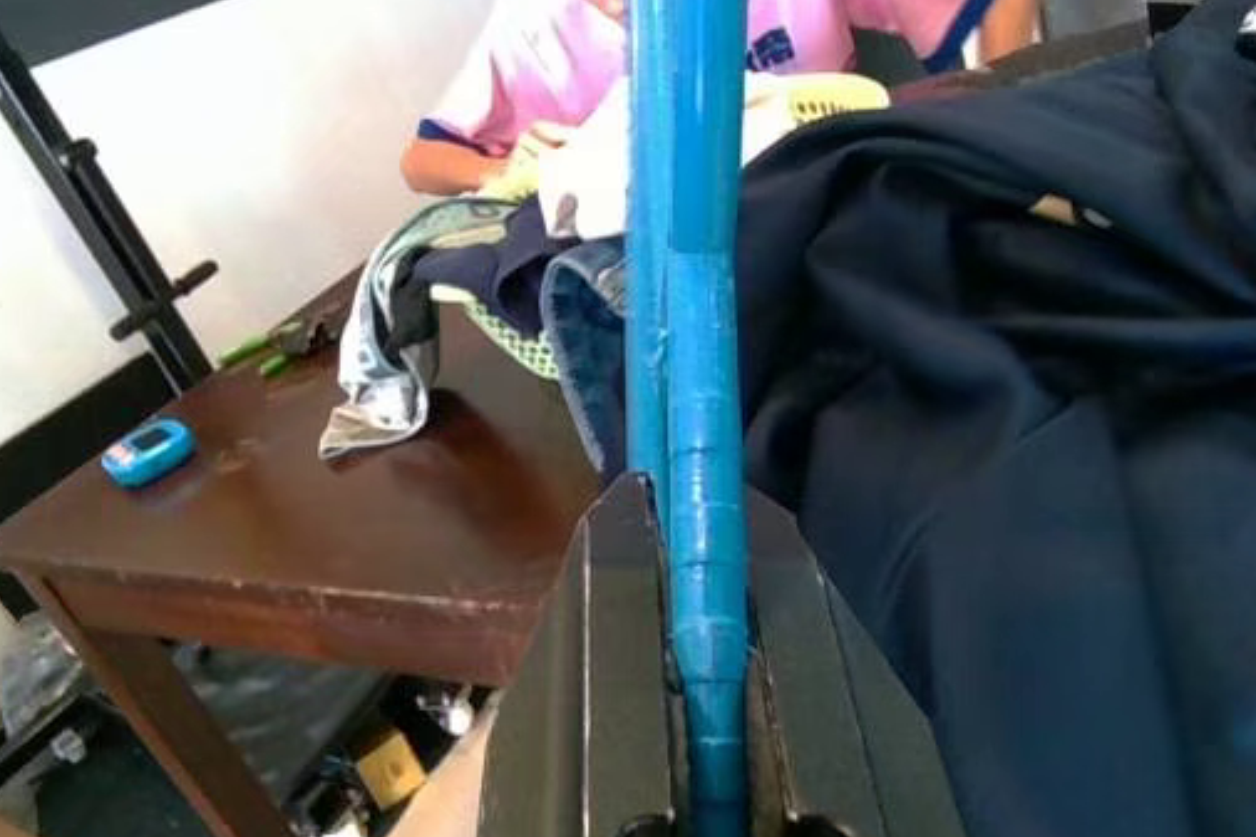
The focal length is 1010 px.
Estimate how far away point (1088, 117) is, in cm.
27.9
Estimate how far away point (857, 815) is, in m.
0.066
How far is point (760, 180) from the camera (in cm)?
28.5
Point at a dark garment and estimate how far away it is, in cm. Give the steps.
Pixel: (502, 274)
Edges: (477, 299), (529, 200)
Size in pixels = √((529 − 477)² + (299 − 200)²) = 112 px
Real size ≈ 5.3 cm
Distance from the camera = focal length × real size / size in pixels = 1010 × 5.3 / 112 = 47.8 cm
